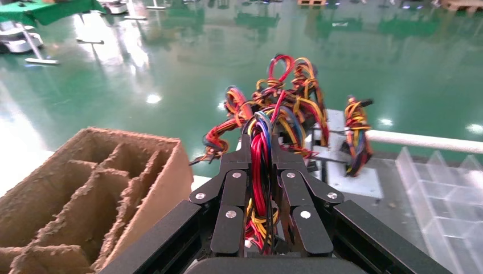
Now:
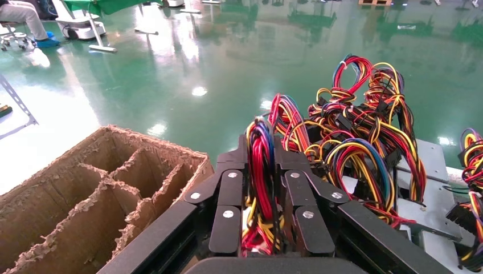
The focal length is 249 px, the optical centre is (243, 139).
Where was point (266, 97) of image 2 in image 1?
[222, 96]
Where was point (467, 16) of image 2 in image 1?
[388, 13]
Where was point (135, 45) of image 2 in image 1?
[79, 56]
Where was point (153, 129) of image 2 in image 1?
hidden
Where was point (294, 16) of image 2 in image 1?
[240, 18]
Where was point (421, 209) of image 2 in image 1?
[327, 150]
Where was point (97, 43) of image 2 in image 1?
[35, 56]
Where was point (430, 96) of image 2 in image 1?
[364, 83]
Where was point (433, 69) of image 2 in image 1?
[364, 60]
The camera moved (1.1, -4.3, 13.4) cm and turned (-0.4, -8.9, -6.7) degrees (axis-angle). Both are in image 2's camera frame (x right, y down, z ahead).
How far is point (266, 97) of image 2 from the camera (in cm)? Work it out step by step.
In image 1: (222, 96)
Lens distortion: small
Corrected for the turn = (222, 96) rotated by (0.4, 8.9, 6.7) degrees = (266, 94)
Parallax in y = 94 - 97 = -3 px, too small to triangulate
Estimated depth ≈ 250.9 cm
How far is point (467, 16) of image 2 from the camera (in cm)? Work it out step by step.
In image 1: (388, 13)
Lens distortion: small
Corrected for the turn = (388, 13) rotated by (0.4, 8.9, 6.7) degrees = (462, 18)
Parallax in x = 462 - 467 = -5 px, too small to triangulate
Estimated depth ≈ 431.5 cm
